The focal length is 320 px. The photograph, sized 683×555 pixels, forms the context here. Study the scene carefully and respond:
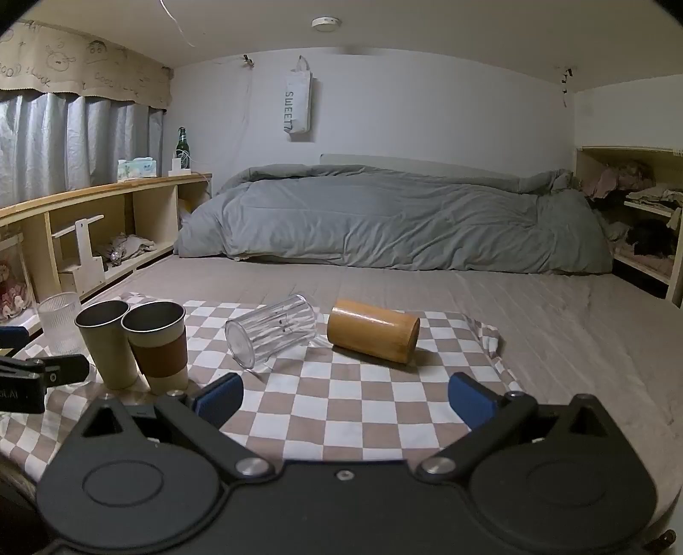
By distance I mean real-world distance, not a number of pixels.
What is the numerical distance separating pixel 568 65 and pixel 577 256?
2.999 ft

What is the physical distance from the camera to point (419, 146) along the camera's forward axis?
1359 millimetres

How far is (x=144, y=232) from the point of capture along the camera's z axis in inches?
46.72

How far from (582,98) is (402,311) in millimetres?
1596

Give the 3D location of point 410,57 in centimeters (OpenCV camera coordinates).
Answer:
(29.5, -114.2, 118.3)

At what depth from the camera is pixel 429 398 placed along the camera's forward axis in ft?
1.21

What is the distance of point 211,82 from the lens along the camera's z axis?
123.9 cm

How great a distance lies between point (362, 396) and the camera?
1.221 ft

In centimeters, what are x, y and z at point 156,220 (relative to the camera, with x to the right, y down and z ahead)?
(-83.4, -32.9, 116.2)

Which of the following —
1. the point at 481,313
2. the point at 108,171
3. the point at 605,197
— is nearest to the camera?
the point at 481,313

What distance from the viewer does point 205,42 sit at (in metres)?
0.99

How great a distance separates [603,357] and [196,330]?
0.85m

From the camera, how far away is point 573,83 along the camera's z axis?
104.4cm

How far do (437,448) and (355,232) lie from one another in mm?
922

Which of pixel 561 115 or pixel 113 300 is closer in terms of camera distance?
pixel 113 300

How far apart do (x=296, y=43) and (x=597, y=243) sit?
1.65 metres

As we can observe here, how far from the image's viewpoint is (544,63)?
0.96 m

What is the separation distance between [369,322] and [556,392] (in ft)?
1.24

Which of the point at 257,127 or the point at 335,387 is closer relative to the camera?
the point at 335,387

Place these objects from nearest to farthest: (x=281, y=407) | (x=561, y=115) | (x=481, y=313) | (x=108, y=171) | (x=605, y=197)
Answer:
(x=281, y=407)
(x=481, y=313)
(x=108, y=171)
(x=605, y=197)
(x=561, y=115)

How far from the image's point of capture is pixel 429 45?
107.9 cm

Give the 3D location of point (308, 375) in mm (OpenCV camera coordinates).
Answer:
(-54, 105, 407)

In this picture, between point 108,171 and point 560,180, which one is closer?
point 108,171
